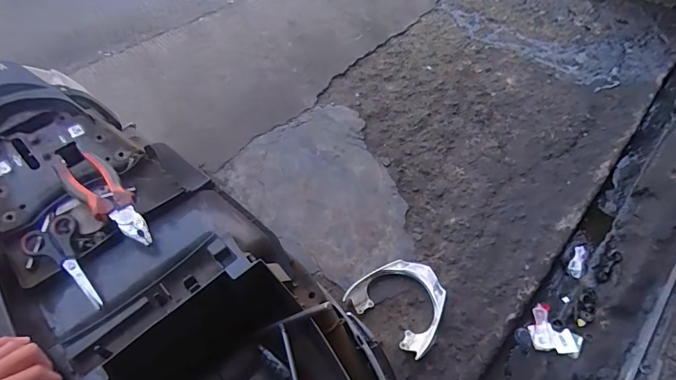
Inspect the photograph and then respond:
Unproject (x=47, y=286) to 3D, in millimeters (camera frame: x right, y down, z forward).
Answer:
(-336, 111, 468)

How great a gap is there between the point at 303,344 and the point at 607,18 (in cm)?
216.5

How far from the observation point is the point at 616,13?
1942 millimetres

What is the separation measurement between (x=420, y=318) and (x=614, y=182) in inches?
34.43

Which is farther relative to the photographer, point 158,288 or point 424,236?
point 424,236

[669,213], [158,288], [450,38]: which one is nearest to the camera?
[158,288]

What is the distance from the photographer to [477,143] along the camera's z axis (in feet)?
5.056

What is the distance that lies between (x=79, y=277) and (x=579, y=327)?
4.018 ft

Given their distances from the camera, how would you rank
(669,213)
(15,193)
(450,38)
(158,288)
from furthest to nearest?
(450,38)
(669,213)
(15,193)
(158,288)

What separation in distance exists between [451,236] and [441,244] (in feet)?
0.149

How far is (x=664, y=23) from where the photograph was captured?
185.3 cm

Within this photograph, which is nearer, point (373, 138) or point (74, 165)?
point (74, 165)

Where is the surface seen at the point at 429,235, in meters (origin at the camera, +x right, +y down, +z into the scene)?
(0.297, 0.147, 1.319)

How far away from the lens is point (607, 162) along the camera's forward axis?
1.430 metres

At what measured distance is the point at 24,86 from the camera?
1.851 ft

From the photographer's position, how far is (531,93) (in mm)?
1679

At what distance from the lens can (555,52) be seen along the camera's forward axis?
1.833 m

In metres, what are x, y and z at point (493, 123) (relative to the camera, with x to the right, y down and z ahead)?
(0.612, -0.263, 1.595)

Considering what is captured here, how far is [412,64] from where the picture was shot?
1848mm

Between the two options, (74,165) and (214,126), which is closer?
(74,165)

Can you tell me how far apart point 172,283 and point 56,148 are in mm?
269

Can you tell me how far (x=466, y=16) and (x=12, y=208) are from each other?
6.786 ft

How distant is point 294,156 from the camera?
4.936 ft
